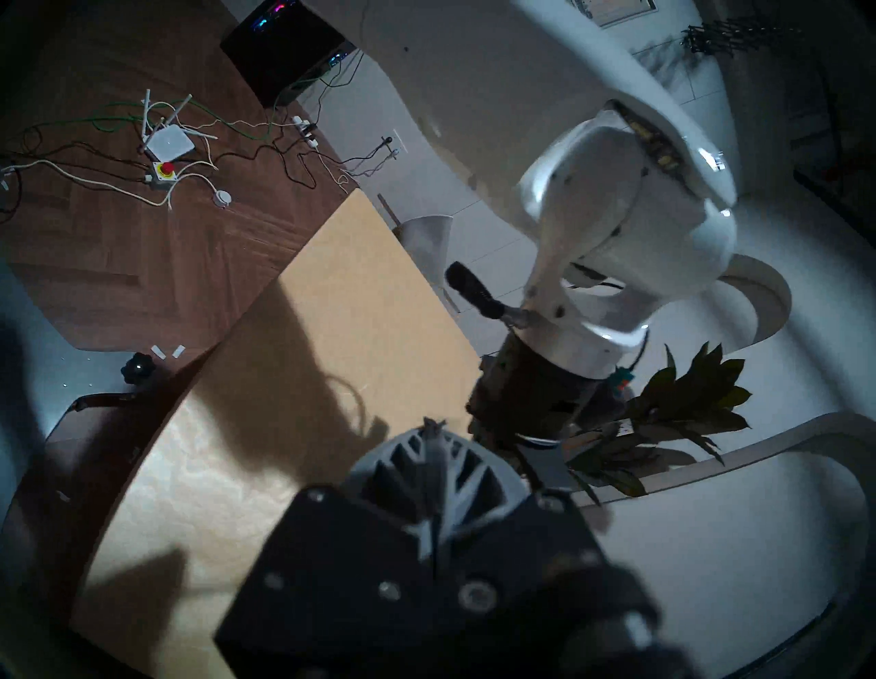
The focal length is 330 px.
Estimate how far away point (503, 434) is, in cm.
23.2
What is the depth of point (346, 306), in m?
0.38
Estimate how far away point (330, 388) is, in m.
0.31
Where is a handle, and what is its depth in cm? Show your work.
Position in the image: (460, 279)
Edges: (448, 267), (501, 317)
Size in pixels = √((501 − 448)² + (317 − 267)²) = 73 px
True size ≈ 4.7 cm
Distance = focal length × true size / size in pixels = 330 × 4.7 / 73 = 21.2 cm
